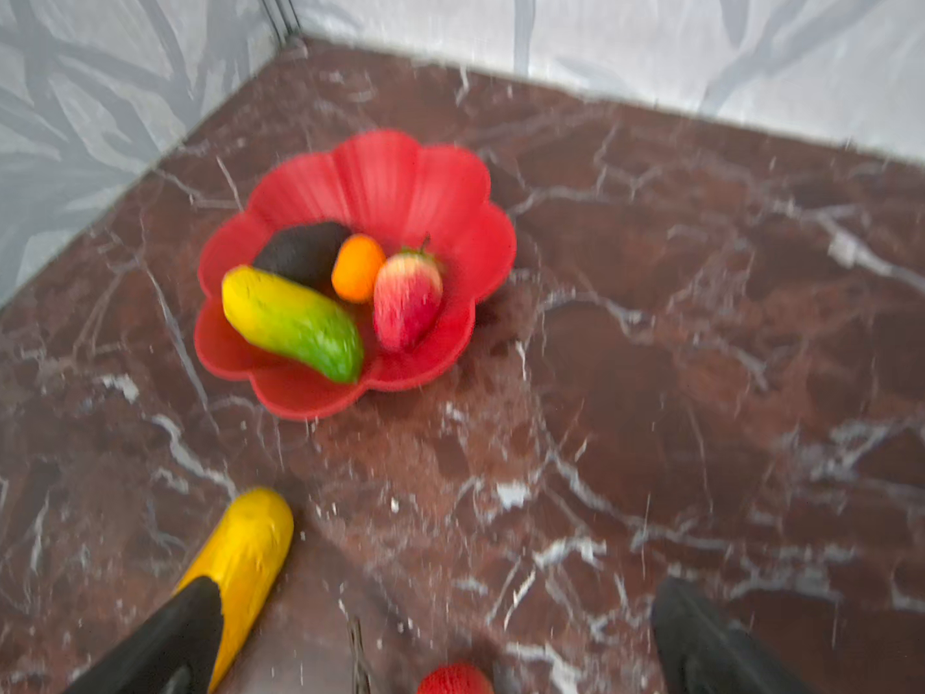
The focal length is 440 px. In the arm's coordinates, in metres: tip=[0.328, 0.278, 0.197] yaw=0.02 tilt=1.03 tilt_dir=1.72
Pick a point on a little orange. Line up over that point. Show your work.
Little orange: at (360, 258)
Going straight down, the gripper lands at: (496, 619)
Offset right in the picture ≈ -0.082 m
Offset up in the picture ≈ 0.228 m
Picture right, in the arm's axes = (cos(yaw), sin(yaw)) = (cos(0.02), sin(0.02)) = (1.000, 0.020)
Picture up, in the arm's axes = (-sin(yaw), cos(yaw)) = (-0.020, 1.000)
Move = offset right × picture right + offset up × picture up = -0.082 × (1.000, 0.020) + 0.228 × (-0.020, 1.000) = (-0.087, 0.226) m
Goal = tip + move = (0.328, 0.278) + (-0.087, 0.226) = (0.241, 0.504) m
Distance to move = √((-0.087)² + 0.226²) = 0.242 m
Already lined up (within 0.02 m)? 0.242 ≥ 0.02, so no
